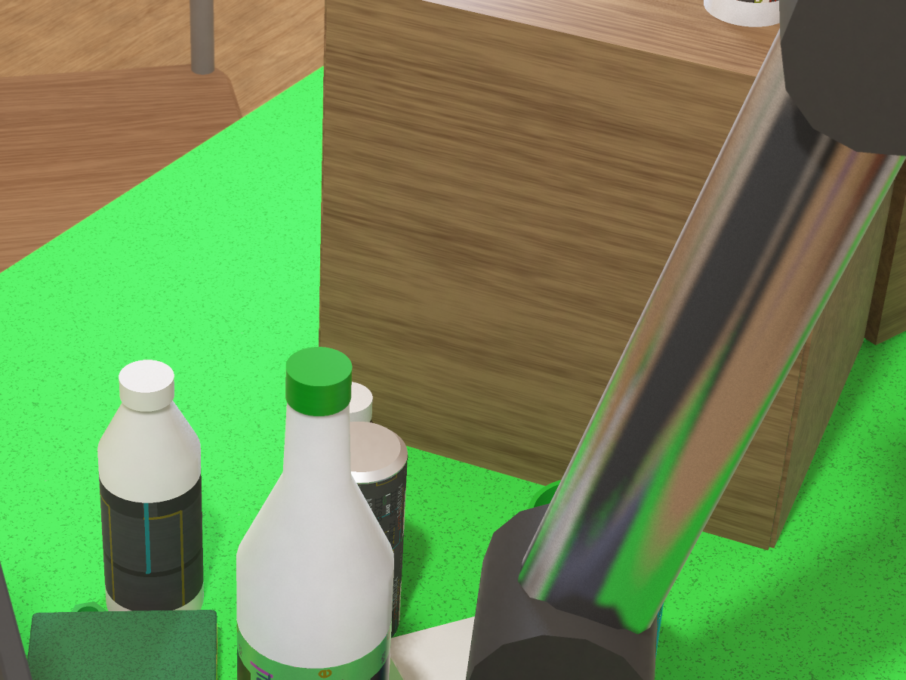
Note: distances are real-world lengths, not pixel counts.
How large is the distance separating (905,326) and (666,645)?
1.251ft

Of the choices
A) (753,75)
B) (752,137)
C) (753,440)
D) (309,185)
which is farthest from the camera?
(309,185)

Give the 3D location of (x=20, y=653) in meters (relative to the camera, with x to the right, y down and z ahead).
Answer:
(-0.129, 0.094, 0.660)

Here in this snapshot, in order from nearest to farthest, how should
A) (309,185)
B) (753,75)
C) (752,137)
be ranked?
(752,137) < (753,75) < (309,185)

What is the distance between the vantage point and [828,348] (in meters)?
1.37

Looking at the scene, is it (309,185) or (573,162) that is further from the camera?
(309,185)

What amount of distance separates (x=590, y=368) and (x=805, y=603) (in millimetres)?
192

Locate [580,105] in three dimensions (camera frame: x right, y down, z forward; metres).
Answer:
(0.072, -0.133, 1.248)

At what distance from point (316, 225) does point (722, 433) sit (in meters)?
0.74

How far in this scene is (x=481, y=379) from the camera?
1383 millimetres

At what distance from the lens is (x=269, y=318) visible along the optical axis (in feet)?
5.07

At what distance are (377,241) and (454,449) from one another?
155mm

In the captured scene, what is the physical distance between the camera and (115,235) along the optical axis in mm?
1620

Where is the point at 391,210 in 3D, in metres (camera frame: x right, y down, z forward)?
(-0.037, -0.078, 1.338)

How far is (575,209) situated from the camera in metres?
1.29

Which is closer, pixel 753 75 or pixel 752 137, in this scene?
pixel 752 137

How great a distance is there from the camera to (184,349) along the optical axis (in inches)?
59.44

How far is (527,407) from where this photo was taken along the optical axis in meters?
1.38

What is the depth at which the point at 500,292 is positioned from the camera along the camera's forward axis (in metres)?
1.34

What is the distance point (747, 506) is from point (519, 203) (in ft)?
0.78

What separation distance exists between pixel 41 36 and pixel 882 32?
9.720ft

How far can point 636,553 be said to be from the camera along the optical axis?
987 millimetres
